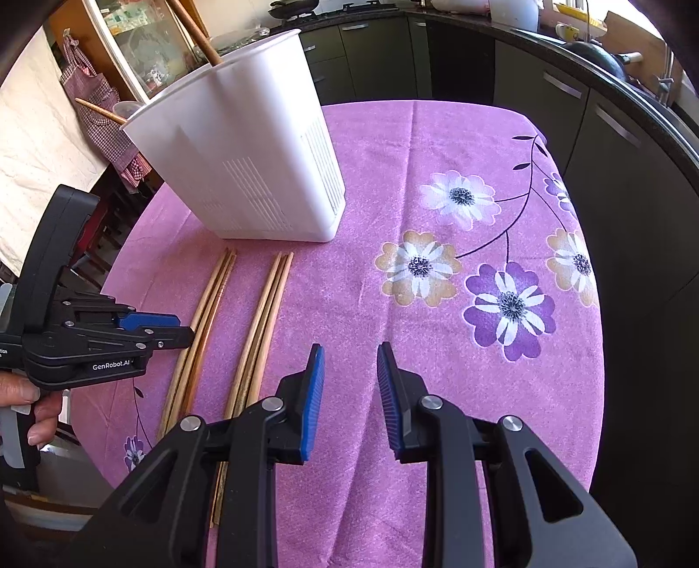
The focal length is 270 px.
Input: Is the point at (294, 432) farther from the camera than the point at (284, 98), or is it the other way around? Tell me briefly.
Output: The point at (284, 98) is the farther one.
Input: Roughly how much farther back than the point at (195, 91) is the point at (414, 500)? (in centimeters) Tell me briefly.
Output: 2.4 cm behind.
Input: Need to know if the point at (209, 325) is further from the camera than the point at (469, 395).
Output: yes
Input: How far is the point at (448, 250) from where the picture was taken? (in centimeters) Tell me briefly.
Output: It's roughly 19.2 cm from the lens.
